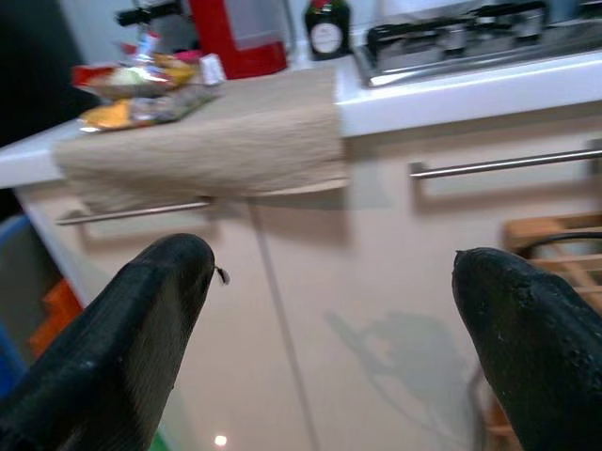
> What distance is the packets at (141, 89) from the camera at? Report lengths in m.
0.46 metres
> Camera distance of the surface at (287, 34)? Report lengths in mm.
820 millimetres
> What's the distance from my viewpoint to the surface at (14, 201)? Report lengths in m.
0.52 metres
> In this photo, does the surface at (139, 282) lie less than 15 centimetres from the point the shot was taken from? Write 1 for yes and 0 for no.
1
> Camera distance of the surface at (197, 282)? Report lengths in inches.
4 inches
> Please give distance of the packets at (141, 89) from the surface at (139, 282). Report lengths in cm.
46 centimetres
